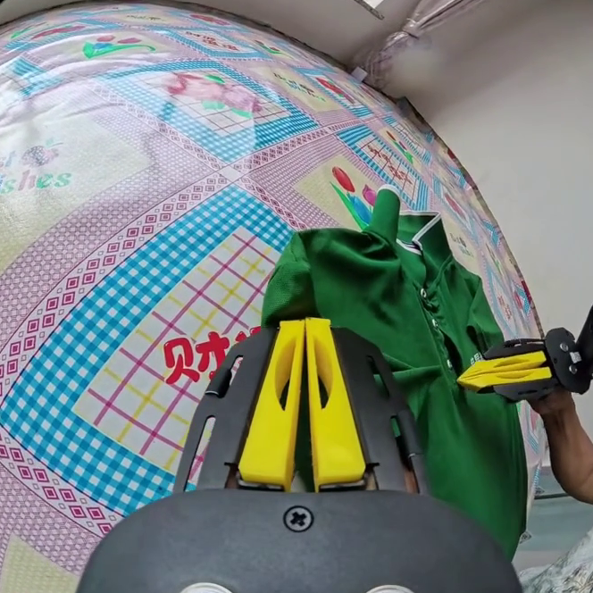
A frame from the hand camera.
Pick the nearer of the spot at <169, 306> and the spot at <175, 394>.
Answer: spot at <175, 394>
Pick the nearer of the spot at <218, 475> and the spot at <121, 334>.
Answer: spot at <218, 475>
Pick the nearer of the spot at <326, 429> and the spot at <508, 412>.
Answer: spot at <326, 429>
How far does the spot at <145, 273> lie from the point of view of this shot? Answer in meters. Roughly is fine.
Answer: 0.17
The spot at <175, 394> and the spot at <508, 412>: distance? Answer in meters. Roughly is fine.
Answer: 0.62
